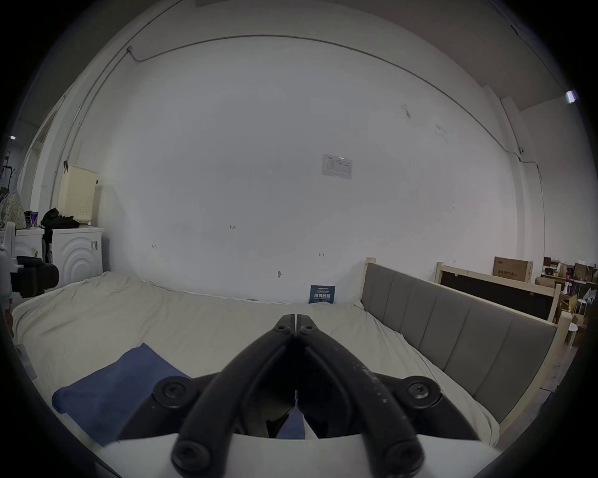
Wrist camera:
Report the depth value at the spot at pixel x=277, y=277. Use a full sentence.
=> In this image, the depth of the spot at pixel x=277, y=277 is roughly 45.9 inches.
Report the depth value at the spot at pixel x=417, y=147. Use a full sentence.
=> In this image, the depth of the spot at pixel x=417, y=147 is roughly 49.9 inches.
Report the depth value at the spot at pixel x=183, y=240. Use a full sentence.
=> In this image, the depth of the spot at pixel x=183, y=240 is roughly 42.4 inches.
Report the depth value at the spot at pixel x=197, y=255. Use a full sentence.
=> In this image, the depth of the spot at pixel x=197, y=255 is roughly 43.0 inches.
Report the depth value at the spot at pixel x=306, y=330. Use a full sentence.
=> In this image, the depth of the spot at pixel x=306, y=330 is roughly 3.4 inches.
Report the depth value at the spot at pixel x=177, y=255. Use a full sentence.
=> In this image, the depth of the spot at pixel x=177, y=255 is roughly 42.3 inches.
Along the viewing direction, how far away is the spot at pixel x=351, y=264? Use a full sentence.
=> Seen from the camera, the spot at pixel x=351, y=264 lies at a depth of 48.2 inches.
